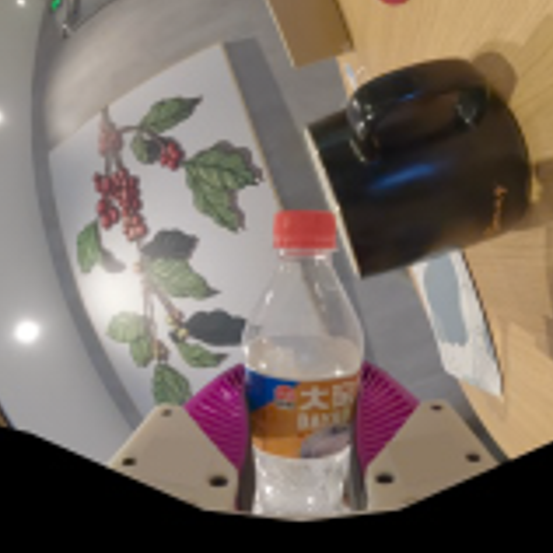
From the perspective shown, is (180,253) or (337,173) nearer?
(337,173)

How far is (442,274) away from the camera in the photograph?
1.141 ft

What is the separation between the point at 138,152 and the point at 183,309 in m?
0.773

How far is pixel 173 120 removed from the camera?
1213 mm

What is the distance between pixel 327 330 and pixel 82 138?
1.767 metres

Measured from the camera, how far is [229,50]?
45.42 inches

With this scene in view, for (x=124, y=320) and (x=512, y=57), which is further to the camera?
(x=124, y=320)

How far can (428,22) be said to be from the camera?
0.139 m

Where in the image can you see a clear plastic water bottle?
(306,355)

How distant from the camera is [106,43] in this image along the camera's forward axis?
3.976ft

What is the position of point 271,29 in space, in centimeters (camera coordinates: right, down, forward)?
(-5.3, -116.3, 110.8)

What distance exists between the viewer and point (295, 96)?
1.164 meters

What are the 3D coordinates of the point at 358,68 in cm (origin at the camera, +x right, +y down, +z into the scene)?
(11.0, -28.7, 34.2)

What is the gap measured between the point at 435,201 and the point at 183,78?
1460 millimetres

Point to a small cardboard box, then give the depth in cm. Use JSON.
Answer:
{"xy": [313, 19], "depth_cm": 26.7}

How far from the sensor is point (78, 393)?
141.7cm

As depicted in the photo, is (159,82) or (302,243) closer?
(302,243)

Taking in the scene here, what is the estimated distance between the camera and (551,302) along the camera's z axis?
0.136m

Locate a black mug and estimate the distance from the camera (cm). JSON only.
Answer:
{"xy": [428, 155], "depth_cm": 11.9}

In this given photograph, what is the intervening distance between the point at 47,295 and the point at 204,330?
1.030 meters
